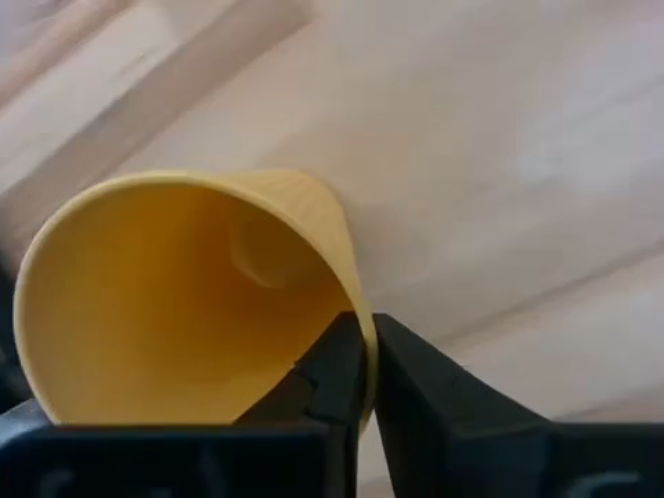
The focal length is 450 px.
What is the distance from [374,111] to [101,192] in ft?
0.392

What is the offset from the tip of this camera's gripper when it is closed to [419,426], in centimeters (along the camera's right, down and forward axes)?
(0.5, 0.6, -4.4)

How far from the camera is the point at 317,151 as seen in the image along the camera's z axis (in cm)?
19.1

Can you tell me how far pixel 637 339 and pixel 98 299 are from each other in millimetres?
204

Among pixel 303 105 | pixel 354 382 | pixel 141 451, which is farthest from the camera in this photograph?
pixel 303 105

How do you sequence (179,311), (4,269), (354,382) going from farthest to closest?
1. (4,269)
2. (179,311)
3. (354,382)

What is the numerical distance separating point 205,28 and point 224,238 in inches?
3.49

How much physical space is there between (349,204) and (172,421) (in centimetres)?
11.3

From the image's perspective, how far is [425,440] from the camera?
0.063m

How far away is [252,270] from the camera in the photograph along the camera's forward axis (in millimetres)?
190

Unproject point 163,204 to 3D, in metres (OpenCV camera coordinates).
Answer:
(-0.048, -0.013, 0.128)

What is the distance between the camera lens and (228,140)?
19.7 centimetres

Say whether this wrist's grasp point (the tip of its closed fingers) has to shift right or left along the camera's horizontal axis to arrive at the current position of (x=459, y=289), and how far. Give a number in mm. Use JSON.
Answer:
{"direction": "right", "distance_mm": 48}

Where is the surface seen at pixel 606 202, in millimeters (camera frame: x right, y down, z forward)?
(107, -18, 176)

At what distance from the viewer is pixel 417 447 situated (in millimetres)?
67

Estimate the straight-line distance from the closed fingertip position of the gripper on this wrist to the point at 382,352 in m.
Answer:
0.023

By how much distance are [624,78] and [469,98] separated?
5.4 centimetres

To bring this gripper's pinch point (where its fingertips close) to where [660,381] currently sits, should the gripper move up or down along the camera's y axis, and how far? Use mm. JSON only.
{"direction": "down", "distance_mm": 36}

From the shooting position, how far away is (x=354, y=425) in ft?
0.218

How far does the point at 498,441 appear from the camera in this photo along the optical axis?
4.3 cm

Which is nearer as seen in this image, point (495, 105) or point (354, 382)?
point (354, 382)

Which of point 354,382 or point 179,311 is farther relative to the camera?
point 179,311

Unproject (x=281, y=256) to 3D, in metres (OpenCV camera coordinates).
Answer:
(-0.021, 0.003, 0.188)

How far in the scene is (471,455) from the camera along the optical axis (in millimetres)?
49

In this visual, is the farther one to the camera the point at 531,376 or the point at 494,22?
the point at 531,376

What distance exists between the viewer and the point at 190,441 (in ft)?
0.113

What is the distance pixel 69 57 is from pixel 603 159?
0.756 ft
